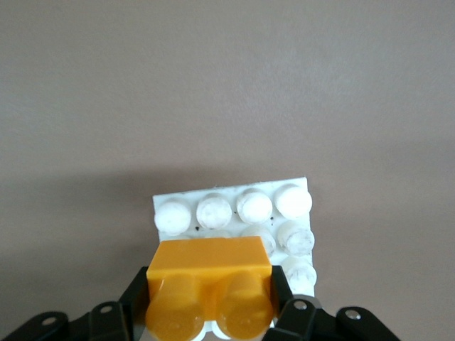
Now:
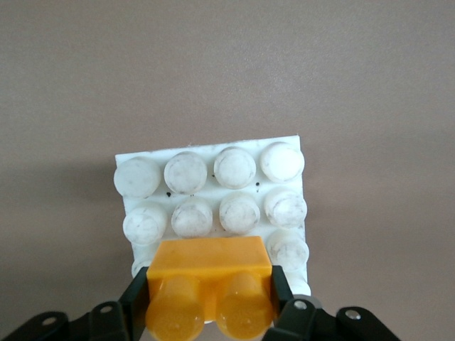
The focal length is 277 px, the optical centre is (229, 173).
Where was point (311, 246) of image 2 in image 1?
[318, 271]
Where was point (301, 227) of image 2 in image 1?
[309, 254]
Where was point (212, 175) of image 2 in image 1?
[235, 212]
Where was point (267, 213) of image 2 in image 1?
[281, 244]
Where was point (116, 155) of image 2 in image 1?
[154, 196]
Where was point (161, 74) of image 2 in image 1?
[191, 129]
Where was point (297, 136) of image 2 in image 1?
[305, 178]
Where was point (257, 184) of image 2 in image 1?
[272, 218]
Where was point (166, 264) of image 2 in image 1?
moved
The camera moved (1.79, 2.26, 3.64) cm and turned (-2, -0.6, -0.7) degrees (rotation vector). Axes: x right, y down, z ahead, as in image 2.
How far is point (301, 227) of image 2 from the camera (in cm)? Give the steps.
In image 1: (309, 254)
Lens distortion: small
Corrected for the turn = (309, 254) rotated by (2, 0.6, 0.7) degrees = (310, 245)
Parallax in y = 245 - 227 = 18 px
Pixels from centre = 245 - 173 = 72 px
Depth = (focal length × move down - pixels from centre × move ahead) / parallax = (277 × 2.26 - 72 × 3.64) / 18 = (626.02 - 262.08) / 18 = 363.94 / 18 = 20.2 cm
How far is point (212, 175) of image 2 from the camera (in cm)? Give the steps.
In image 1: (235, 212)
Lens distortion: small
Corrected for the turn = (235, 212) rotated by (2, 0.6, 0.7) degrees = (237, 202)
Parallax in y = 202 - 175 = 27 px
Pixels from centre = 202 - 173 = 29 px
Depth = (focal length × move down - pixels from centre × move ahead) / parallax = (277 × 2.26 - 29 × 3.64) / 27 = (626.02 - 105.56) / 27 = 520.46 / 27 = 19.3 cm
